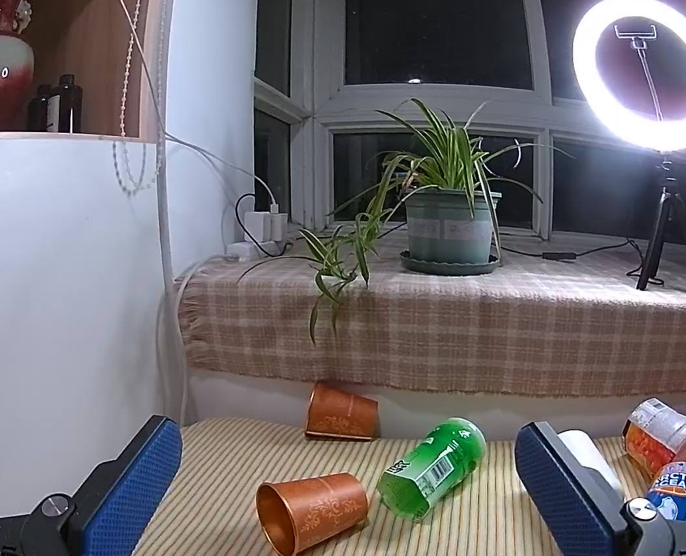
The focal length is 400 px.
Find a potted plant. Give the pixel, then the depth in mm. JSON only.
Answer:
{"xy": [447, 221], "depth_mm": 536}

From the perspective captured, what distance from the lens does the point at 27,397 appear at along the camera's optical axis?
292 mm

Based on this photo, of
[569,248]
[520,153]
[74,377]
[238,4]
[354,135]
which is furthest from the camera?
[354,135]

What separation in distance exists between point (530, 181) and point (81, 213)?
1.17 meters

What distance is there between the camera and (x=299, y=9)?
1.07 metres

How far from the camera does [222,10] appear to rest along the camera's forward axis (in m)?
0.59

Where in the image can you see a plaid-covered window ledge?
(474, 325)

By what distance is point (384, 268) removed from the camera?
581 millimetres

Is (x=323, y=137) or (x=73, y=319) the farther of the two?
(x=323, y=137)

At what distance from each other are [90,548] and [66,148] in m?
0.43

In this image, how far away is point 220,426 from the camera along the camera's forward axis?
512mm

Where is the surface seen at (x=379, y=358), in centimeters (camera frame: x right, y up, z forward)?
(4.5, -10.0, 49.0)

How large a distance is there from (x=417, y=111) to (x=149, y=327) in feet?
3.19

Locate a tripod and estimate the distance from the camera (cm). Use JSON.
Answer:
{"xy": [666, 202], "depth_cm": 44.6}

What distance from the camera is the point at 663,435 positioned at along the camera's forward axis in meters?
0.31

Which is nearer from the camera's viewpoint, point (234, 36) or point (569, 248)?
point (234, 36)

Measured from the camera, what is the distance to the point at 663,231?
44.7cm

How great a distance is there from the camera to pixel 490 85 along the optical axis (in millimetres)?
1065

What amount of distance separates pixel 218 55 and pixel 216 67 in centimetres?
2.7

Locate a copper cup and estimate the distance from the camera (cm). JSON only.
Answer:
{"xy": [312, 512], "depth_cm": 28.8}

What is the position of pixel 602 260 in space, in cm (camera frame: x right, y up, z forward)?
(53.2, 4.6, 70.2)

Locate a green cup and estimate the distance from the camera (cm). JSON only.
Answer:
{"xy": [432, 470], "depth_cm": 33.9}
